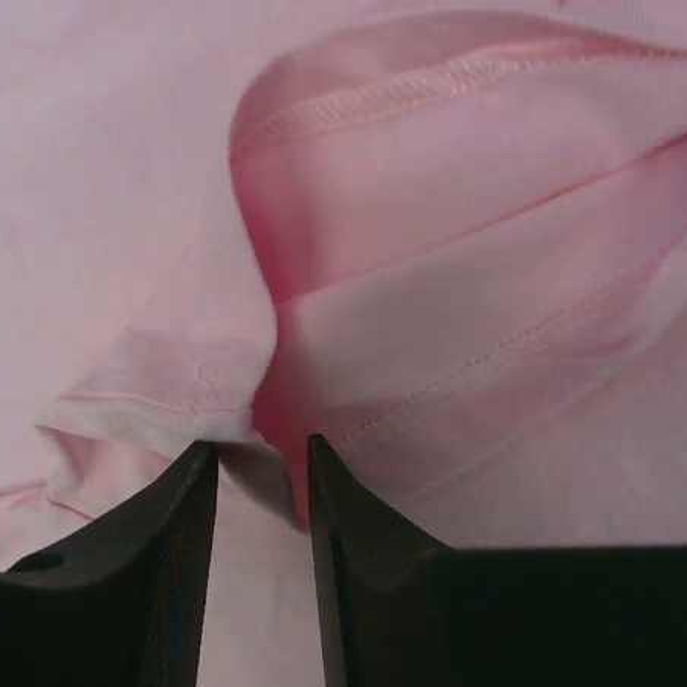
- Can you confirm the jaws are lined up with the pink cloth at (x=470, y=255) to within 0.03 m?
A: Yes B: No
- B: No
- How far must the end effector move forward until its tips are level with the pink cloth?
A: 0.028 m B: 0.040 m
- A: 0.028 m
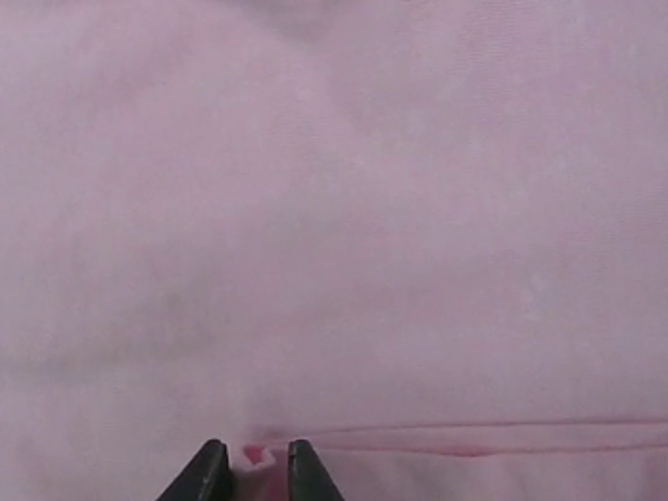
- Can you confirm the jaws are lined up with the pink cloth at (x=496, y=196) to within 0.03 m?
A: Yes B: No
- B: No
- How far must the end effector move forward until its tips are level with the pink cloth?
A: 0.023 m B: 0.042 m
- B: 0.042 m
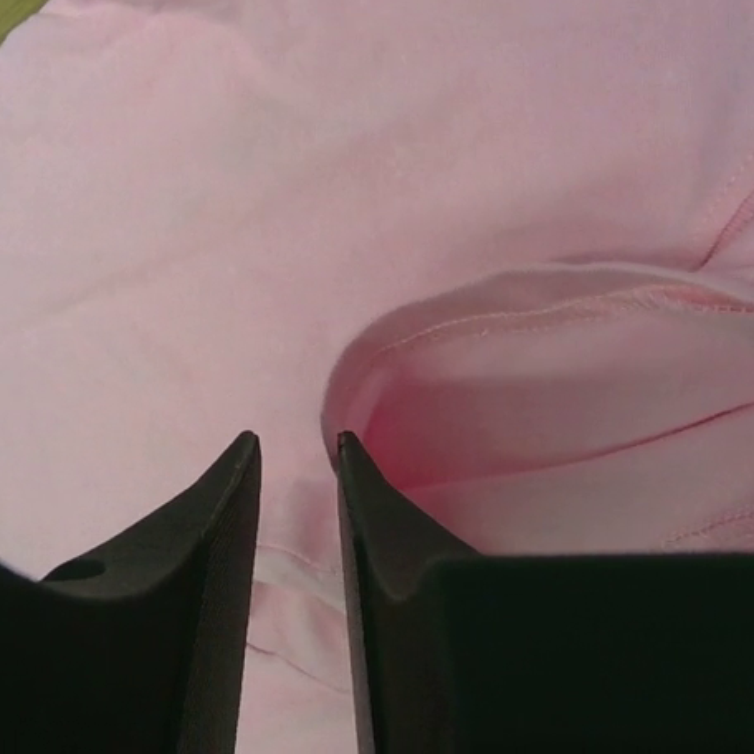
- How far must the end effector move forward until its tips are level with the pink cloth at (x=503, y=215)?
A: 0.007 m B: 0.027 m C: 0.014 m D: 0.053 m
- D: 0.053 m
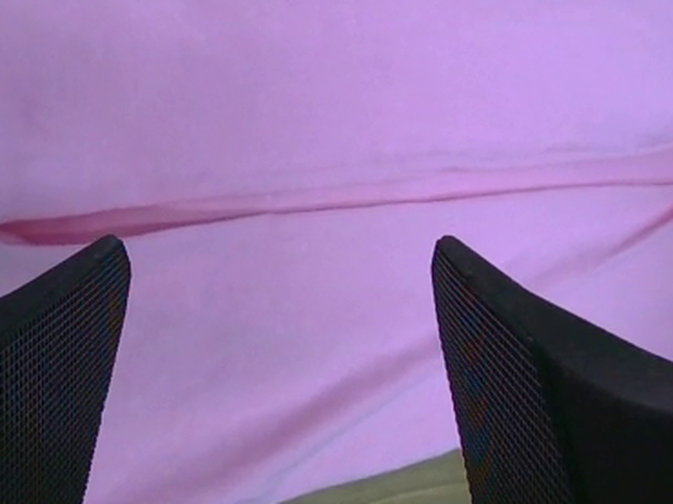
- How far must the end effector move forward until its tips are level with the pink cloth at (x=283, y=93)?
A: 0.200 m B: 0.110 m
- B: 0.110 m
